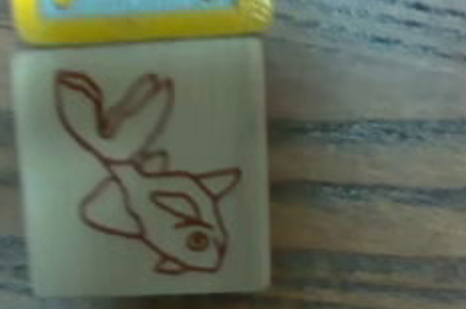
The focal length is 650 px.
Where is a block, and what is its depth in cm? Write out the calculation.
Location: (137, 113)
Edge pixels: (135, 45), (147, 293)
Apparent size = sqrt((147 - 135)**2 + (293 - 45)**2) = 248 px
True size ~ 3.0 cm
Depth = focal length * true size / apparent size = 650 * 3.0 / 248 = 7.9 cm
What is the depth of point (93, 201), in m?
0.078
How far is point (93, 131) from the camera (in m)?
0.077
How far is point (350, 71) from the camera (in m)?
0.104
